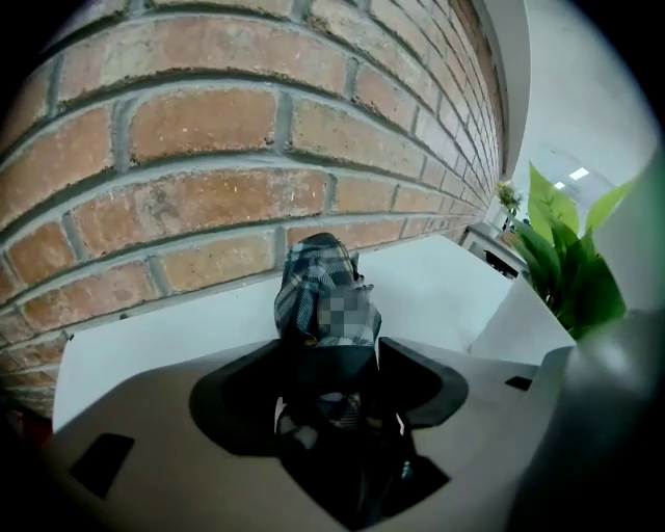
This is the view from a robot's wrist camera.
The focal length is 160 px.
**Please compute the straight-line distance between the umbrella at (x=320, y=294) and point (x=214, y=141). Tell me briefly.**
Straight line: 5.3 in.

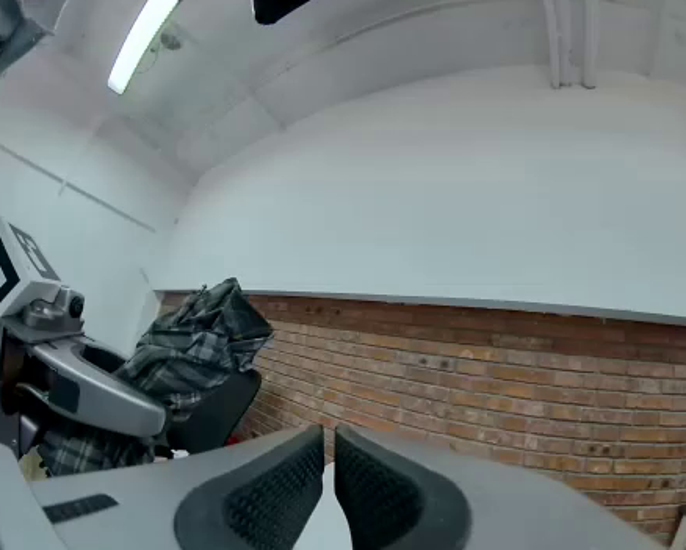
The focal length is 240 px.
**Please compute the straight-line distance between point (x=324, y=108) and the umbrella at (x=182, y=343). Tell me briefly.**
Straight line: 98.4 in.

